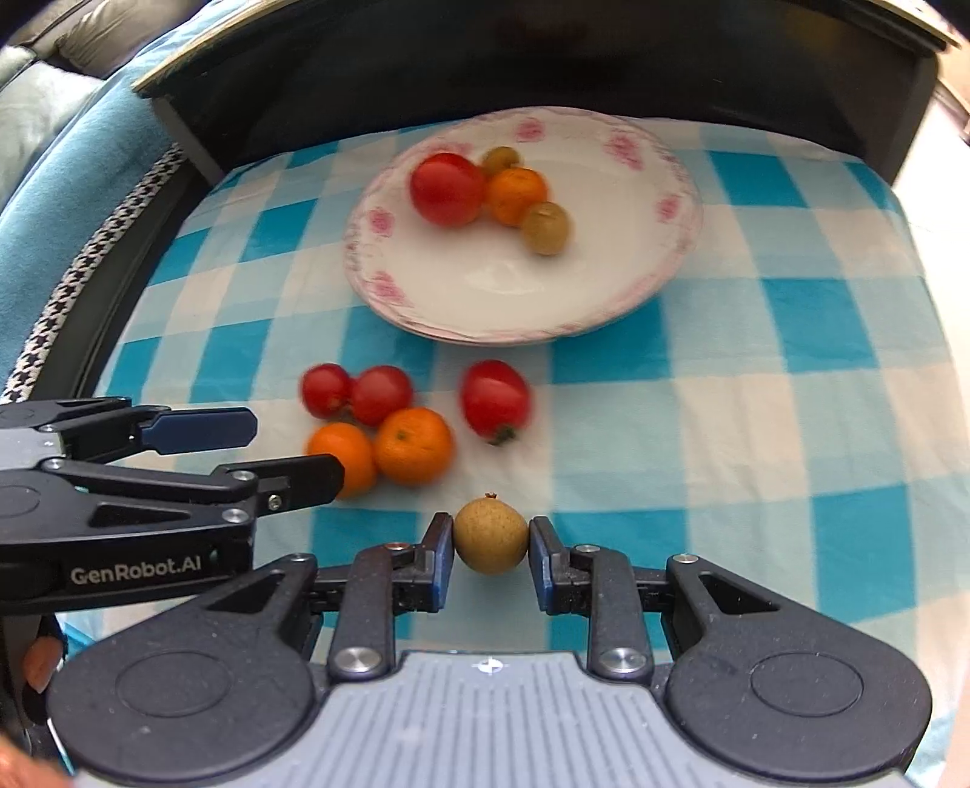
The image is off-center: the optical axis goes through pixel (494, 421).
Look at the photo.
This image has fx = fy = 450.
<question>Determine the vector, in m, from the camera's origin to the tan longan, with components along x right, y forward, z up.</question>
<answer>(0.000, 0.129, -0.033)</answer>
